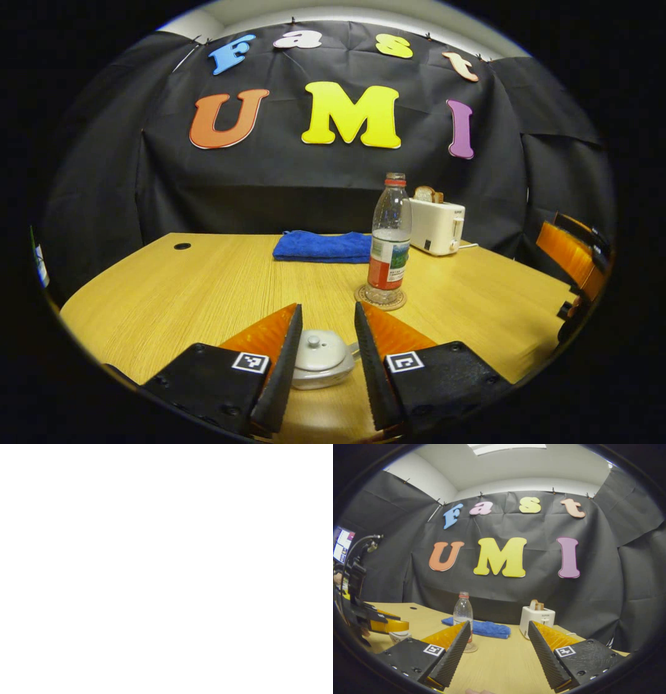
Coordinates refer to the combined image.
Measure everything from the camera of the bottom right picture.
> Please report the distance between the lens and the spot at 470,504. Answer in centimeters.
I'd estimate 118.5 centimeters.
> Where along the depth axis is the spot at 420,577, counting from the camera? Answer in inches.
Roughly 37.4 inches from the viewpoint.
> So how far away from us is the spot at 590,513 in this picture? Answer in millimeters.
Somewhere near 684 millimeters.
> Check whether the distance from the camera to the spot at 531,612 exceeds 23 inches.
No.
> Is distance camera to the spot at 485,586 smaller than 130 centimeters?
Yes.
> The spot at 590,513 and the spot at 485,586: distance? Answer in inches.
Estimated: 45.5 inches.
